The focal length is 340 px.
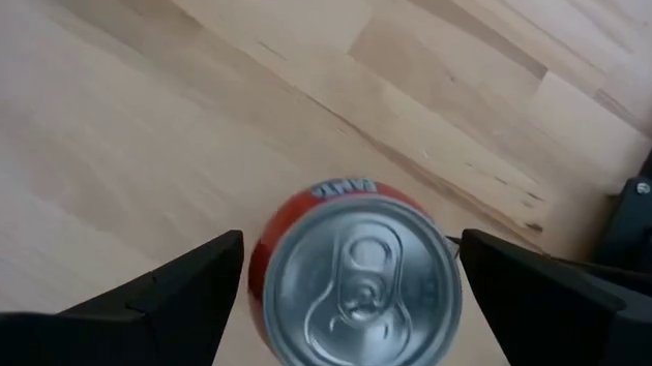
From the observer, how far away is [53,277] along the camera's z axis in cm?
19.5

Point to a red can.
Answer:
(353, 280)

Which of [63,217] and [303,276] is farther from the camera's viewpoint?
[63,217]

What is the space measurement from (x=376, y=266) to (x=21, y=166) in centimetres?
22.8

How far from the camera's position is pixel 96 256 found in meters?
0.198

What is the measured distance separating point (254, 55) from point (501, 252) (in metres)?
0.233

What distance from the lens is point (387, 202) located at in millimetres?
85

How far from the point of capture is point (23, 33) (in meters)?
0.200

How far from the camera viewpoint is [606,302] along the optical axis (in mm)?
60

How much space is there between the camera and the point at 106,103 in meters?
0.203

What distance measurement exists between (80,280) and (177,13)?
0.657ft

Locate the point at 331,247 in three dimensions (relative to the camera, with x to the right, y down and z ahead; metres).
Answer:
(0.001, 0.016, 0.081)

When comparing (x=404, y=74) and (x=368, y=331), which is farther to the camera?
(x=404, y=74)

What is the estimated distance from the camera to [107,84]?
204mm

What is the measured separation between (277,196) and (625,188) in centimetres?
27.4

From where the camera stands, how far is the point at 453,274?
3.22 inches

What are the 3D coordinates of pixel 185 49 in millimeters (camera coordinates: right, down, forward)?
(-107, -102, 254)
